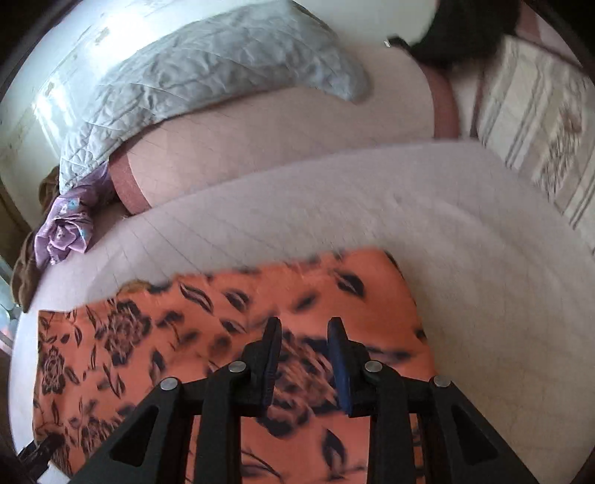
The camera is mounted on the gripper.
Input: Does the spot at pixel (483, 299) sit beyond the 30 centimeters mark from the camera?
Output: no
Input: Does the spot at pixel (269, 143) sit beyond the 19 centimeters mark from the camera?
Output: yes
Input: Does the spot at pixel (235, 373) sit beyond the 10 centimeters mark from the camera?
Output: no
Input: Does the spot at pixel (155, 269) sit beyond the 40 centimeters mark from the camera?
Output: no
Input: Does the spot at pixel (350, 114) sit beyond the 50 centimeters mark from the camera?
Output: no
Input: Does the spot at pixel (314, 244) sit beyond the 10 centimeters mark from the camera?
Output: yes
